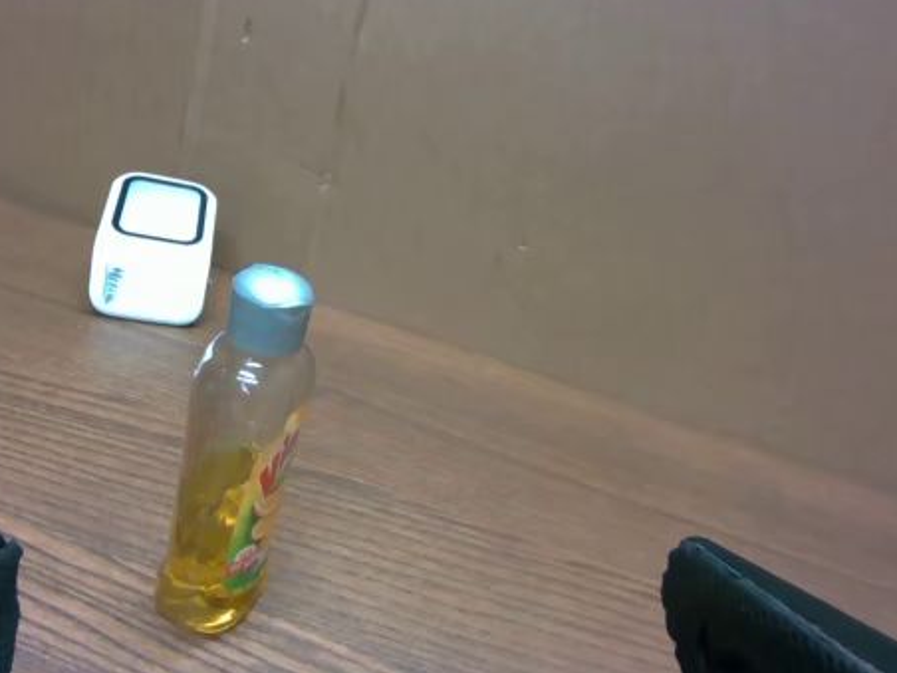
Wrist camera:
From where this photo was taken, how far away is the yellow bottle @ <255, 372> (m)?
Approx. 0.240 m.

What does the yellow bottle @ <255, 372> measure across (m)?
Approx. 0.041 m.

